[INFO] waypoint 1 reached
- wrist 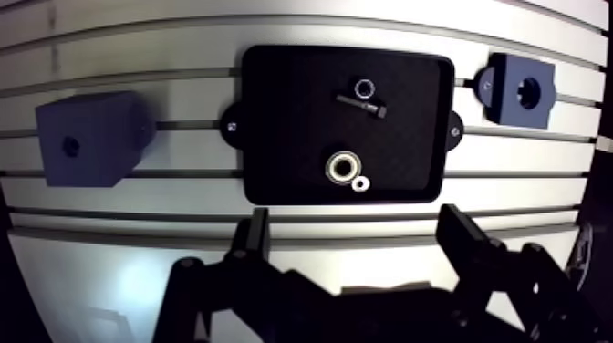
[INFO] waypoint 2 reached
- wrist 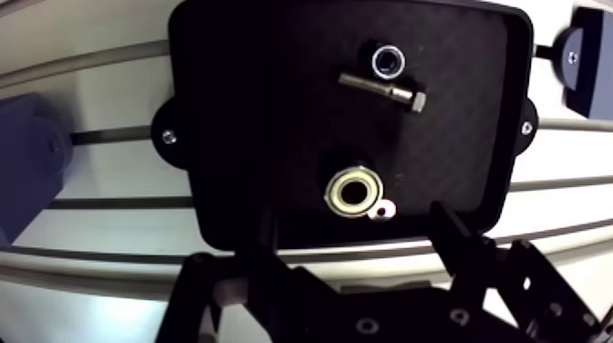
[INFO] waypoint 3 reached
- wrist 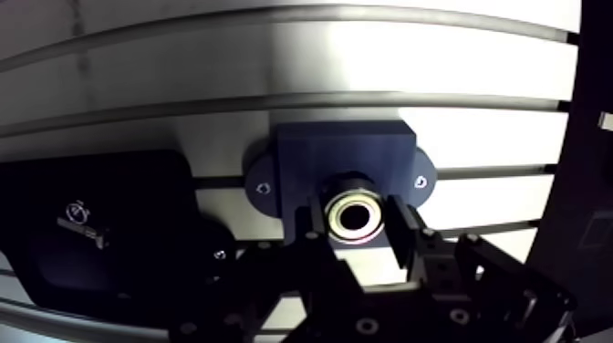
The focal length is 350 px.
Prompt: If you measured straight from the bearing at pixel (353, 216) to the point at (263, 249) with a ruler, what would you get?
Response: Around 7.2 cm.

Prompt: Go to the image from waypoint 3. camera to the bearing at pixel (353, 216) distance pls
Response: Estimated at 18.4 cm.

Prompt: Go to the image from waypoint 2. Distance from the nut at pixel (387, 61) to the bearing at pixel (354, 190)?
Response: Somewhere around 7.8 cm.

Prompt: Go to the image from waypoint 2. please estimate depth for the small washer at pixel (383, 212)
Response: Roughly 21.7 cm.

